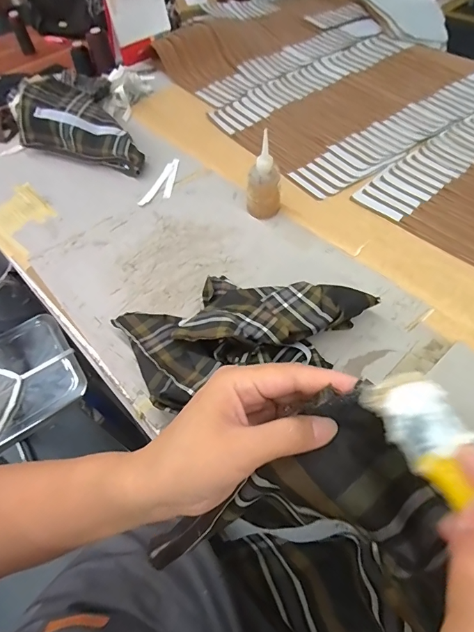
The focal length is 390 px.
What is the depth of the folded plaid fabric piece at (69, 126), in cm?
92.5
